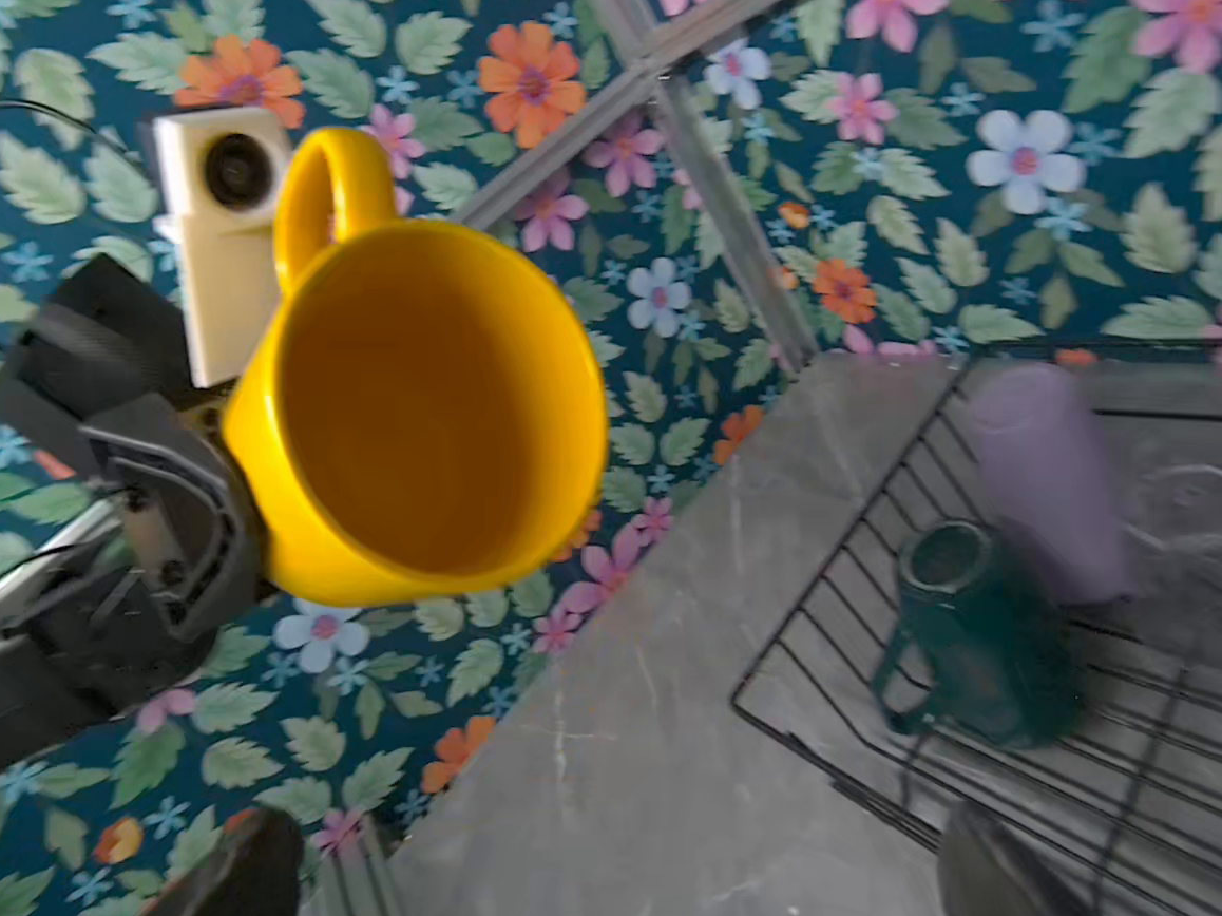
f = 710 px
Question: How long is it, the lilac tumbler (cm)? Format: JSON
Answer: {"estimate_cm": 14.8}

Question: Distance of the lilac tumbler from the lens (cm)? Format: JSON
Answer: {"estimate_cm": 40.9}

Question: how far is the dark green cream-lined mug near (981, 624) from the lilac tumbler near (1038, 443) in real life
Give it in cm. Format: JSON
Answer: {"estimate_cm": 10.7}

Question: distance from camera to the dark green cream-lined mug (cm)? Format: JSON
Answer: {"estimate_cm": 37.6}

